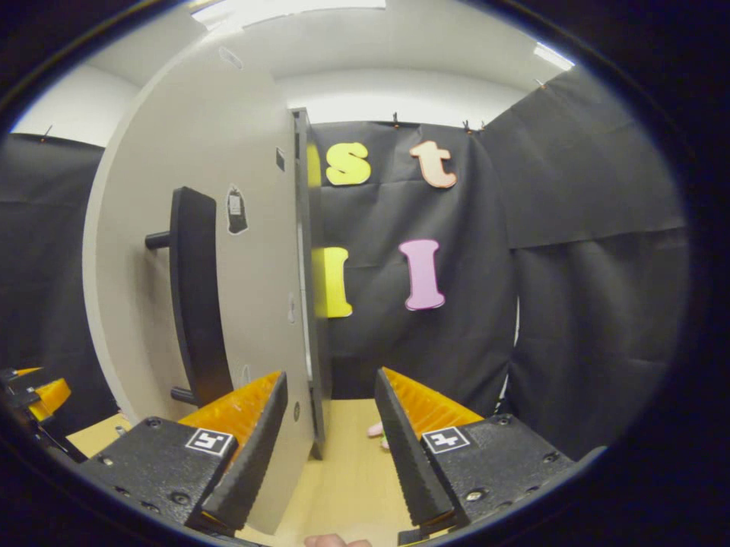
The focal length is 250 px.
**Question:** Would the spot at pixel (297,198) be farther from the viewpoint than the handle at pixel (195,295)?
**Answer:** yes

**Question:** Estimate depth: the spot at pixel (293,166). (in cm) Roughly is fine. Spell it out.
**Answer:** forty-one centimetres

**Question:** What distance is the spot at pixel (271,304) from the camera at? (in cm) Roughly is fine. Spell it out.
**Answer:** thirty centimetres

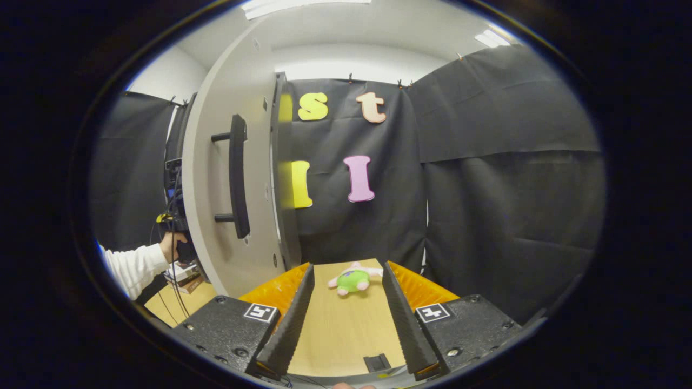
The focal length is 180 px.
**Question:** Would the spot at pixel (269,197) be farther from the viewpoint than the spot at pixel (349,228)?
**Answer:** no

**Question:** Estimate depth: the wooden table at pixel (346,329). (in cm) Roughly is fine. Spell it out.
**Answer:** forty centimetres

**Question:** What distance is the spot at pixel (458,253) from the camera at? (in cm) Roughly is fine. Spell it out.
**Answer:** seventy-six centimetres

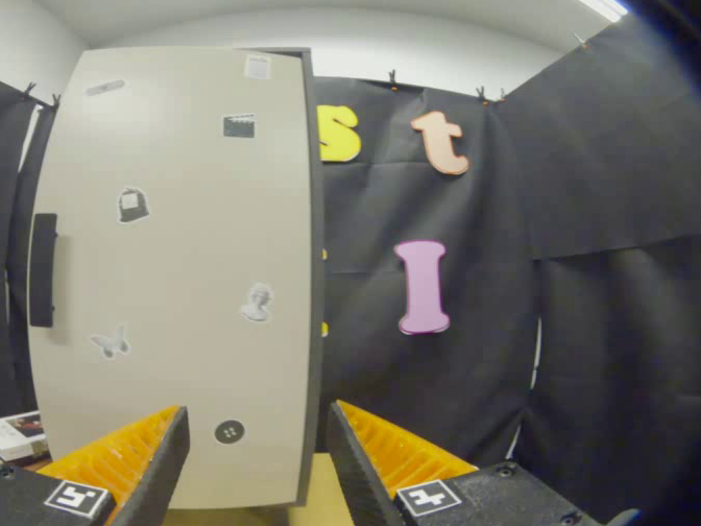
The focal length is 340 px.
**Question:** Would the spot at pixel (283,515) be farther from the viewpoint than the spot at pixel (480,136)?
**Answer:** no

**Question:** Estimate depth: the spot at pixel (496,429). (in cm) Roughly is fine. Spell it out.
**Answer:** ninety-six centimetres

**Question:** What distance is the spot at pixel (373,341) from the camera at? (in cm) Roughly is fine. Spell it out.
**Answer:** ninety-four centimetres

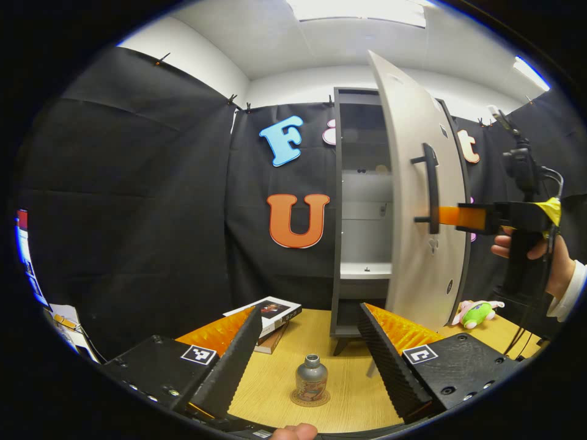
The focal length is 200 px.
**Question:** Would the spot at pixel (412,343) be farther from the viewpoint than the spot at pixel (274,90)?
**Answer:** no

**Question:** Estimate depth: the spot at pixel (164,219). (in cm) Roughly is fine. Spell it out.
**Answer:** seventy-two centimetres

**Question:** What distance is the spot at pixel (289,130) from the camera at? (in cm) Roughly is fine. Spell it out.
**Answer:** one hundred three centimetres

